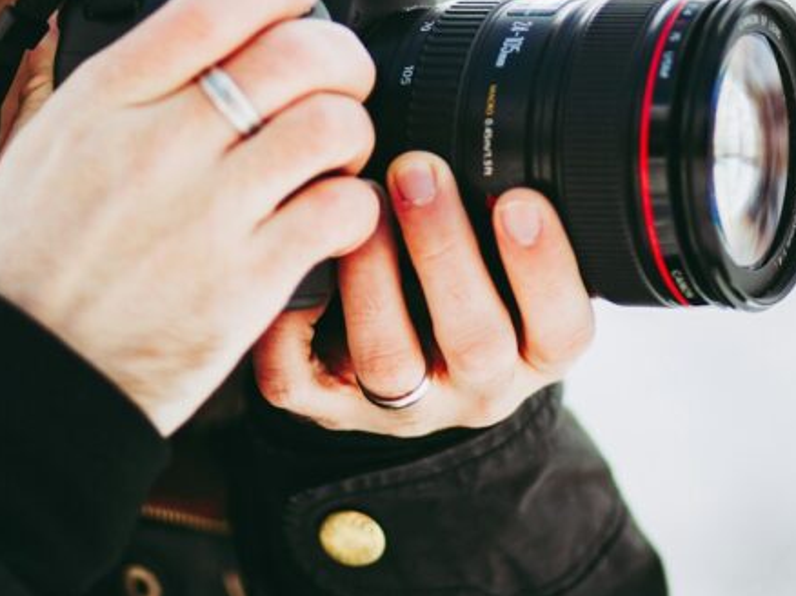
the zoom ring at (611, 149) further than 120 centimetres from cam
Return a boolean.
false
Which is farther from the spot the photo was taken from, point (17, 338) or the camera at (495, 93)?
The camera at (495, 93) is deeper.
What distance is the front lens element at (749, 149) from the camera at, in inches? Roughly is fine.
About 23 inches from the camera.
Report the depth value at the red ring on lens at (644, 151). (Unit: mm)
That's 544 millimetres.
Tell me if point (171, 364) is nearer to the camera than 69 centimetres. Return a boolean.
true
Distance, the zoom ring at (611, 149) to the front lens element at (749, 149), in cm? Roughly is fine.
Roughly 5 centimetres.
